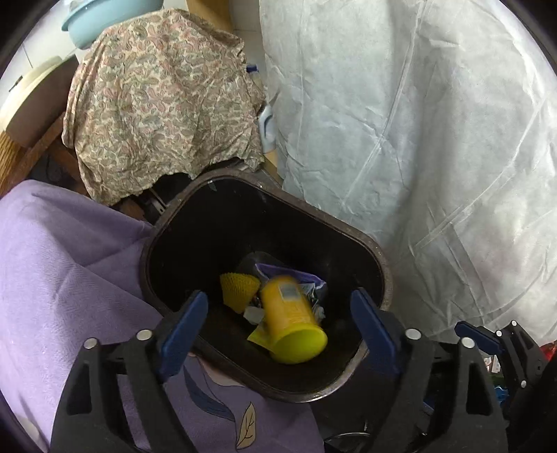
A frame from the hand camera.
**The spot at pixel (396,163) is further than the spot at pixel (395,113) by how much? In mm, please.**
52 mm.

**is the spot at pixel (347,140) further away than 400 mm from cam
(Y/N)**
N.

**Looking at this photo, what's the depth of the spot at pixel (454,164)? In mm, please.**
163 mm.

**The spot at pixel (276,378) and the spot at pixel (306,140): which one is nearer to the camera?**
The spot at pixel (276,378).

**Checking: how far is the spot at pixel (276,378) from the spot at pixel (395,113)? In mm, please.**
370 mm.

**What's the camera's distance to the spot at pixel (250,409)? In mm, please.**
145 mm.

